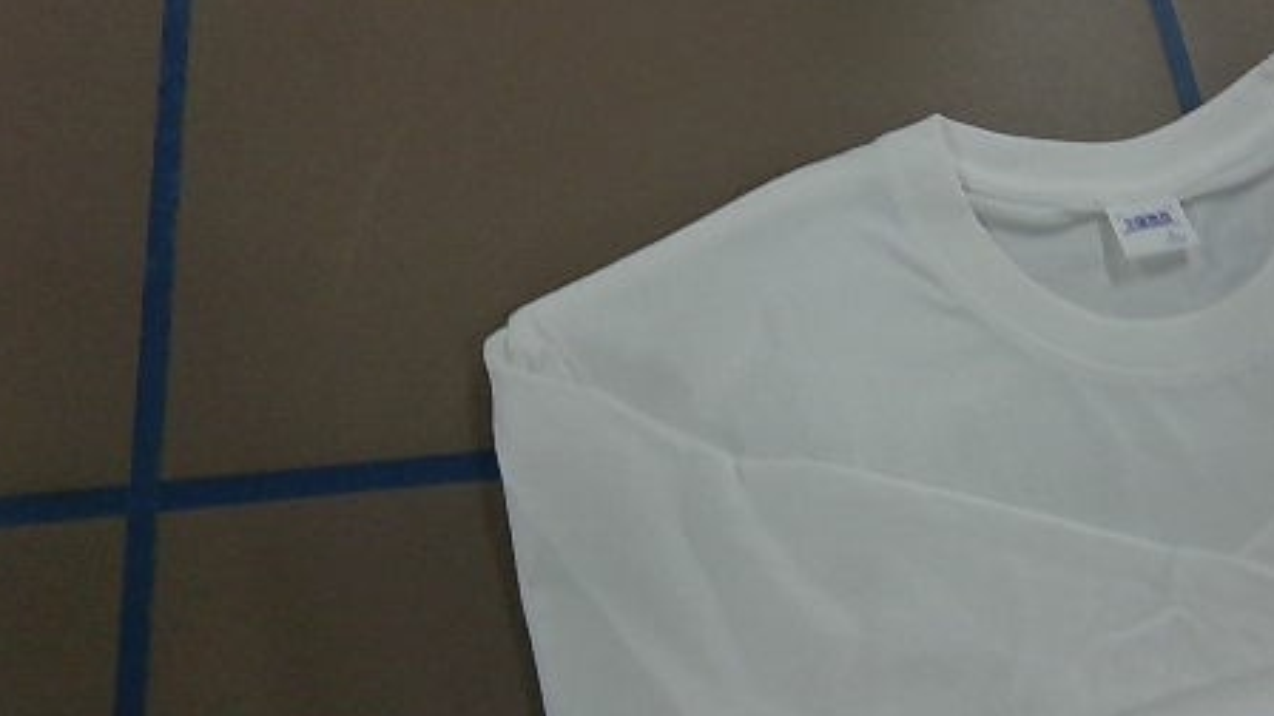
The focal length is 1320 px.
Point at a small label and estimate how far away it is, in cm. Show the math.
Pixel: (1147, 231)
Opposite edges: (1117, 234), (1187, 221)
Span in the image = √((1187 - 1117)² + (234 - 221)²) = 71 px
Actual span ≈ 2.9 cm
Distance = focal length · actual span / span in the image = 1320 · 2.9 / 71 = 53.9 cm
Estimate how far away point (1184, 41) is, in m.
0.55
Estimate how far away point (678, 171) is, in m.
0.51
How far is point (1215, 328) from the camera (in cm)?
49.5
